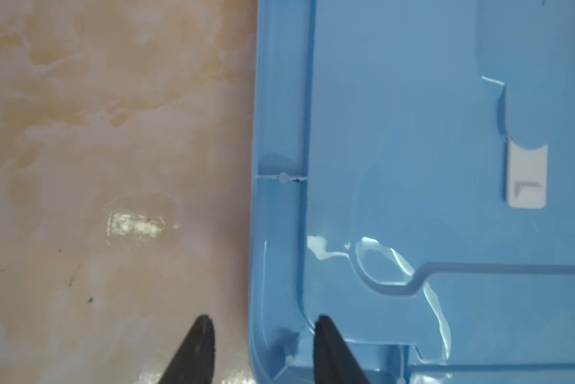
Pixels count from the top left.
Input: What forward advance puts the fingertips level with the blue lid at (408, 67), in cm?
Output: Approximately 7.4 centimeters.
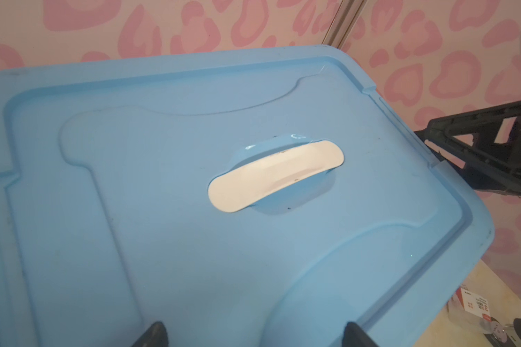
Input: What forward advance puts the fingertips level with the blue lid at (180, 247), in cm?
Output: Approximately 3.6 centimeters.
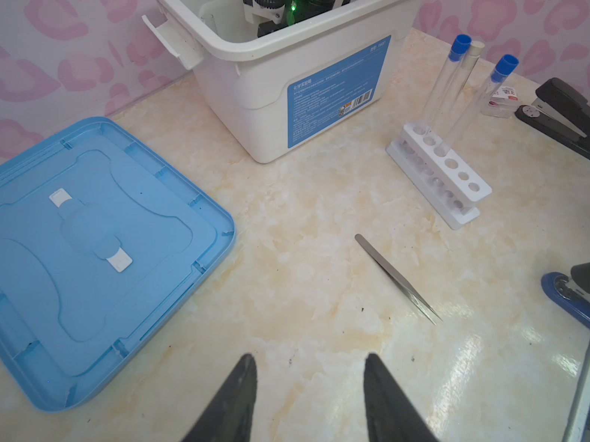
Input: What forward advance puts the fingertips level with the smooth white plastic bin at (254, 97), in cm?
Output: Approximately 24.7 centimeters.
